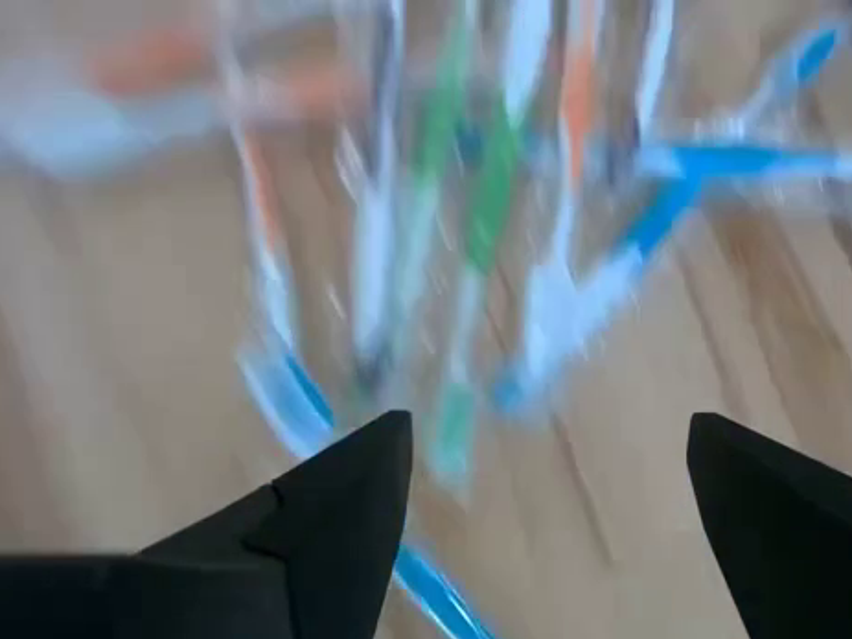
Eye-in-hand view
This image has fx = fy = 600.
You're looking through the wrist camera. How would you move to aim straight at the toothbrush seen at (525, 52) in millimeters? Left 1 millimeter; up 73 millimeters.
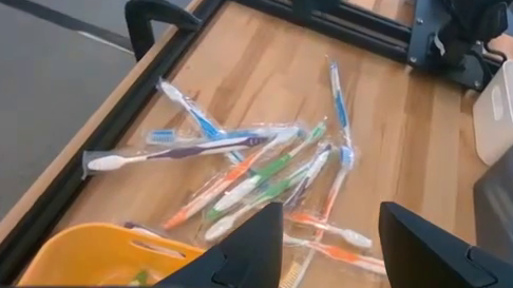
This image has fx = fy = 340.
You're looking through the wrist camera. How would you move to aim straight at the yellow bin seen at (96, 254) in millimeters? Left 186 millimeters; down 122 millimeters.
